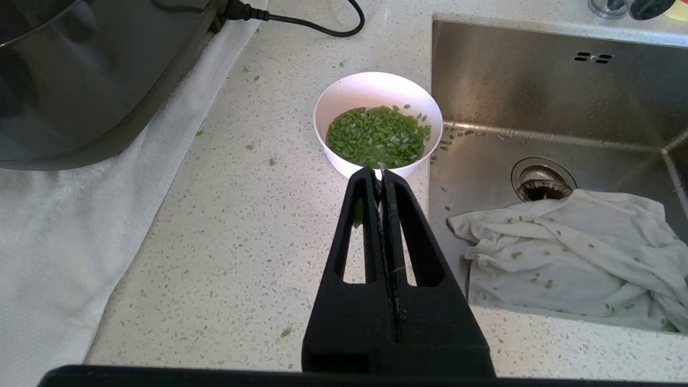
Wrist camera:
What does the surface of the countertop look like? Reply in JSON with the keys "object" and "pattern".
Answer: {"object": "countertop", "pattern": "speckled"}
When you look at this photo, can you tell me which of the two, the spot at pixel column 370, row 59 or the spot at pixel column 358, row 81, is positioned farther away from the camera that took it?
Answer: the spot at pixel column 370, row 59
What's the z-distance of the white towel at column 54, row 242 from the camera?
Answer: 32.4 centimetres
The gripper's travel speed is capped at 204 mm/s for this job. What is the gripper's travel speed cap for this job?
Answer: The travel speed is capped at 204 mm/s.
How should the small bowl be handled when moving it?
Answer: Keep it level to avoid spilling.
Estimate the distance between the camera and the small pale bowl at column 377, row 107.
Answer: 38.0 centimetres
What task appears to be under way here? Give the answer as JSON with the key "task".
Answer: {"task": "gathering or cleaning up small green pieces around the sink and counter"}
Determine the distance from the small pale bowl at column 377, row 107 to the spot at pixel column 269, row 291.
Answer: 22.1 centimetres
